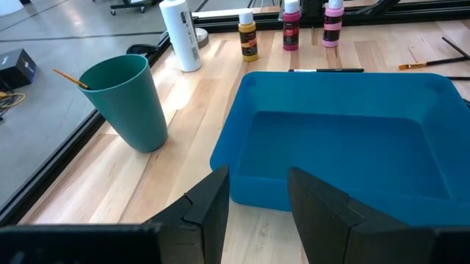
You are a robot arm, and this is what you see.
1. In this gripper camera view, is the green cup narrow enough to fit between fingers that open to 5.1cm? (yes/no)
No
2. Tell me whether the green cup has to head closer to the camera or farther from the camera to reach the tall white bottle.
Farther
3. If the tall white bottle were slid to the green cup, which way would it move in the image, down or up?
Down
